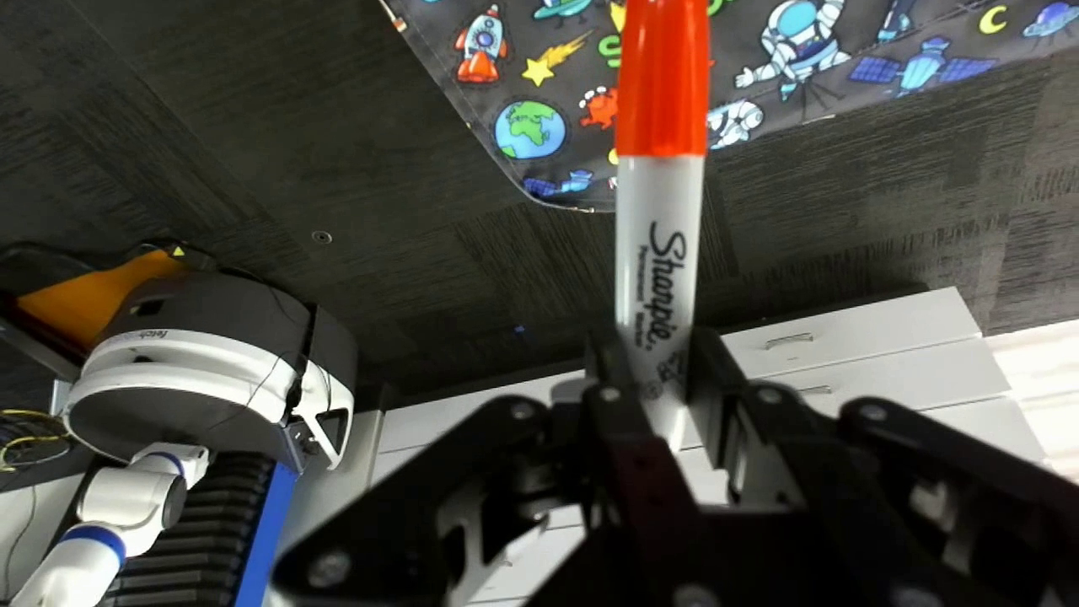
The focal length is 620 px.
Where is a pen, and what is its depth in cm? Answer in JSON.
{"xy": [660, 211], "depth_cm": 15.2}
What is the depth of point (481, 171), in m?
0.385
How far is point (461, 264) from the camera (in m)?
1.598
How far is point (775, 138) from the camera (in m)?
1.276
